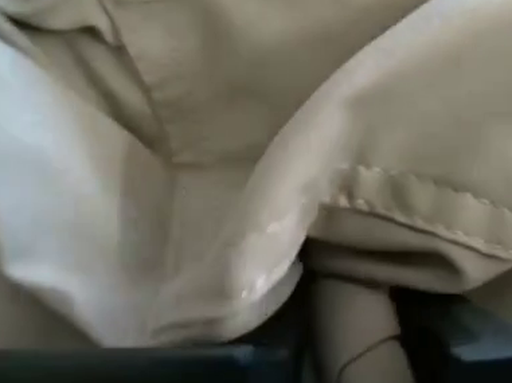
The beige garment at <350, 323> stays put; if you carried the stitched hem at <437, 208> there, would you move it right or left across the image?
left

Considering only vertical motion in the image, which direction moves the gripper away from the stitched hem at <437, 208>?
down

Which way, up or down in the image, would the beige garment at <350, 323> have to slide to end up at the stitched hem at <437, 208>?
up

